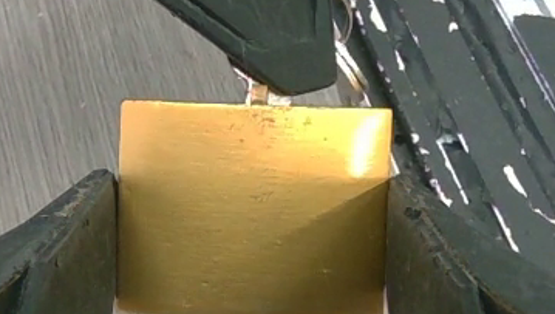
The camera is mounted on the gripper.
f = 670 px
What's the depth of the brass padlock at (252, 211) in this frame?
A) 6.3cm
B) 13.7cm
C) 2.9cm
B)
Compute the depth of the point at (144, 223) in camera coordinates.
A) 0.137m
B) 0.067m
A)
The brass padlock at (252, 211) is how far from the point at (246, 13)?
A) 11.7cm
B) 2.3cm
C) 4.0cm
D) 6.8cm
C)
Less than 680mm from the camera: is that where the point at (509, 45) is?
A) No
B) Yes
B)
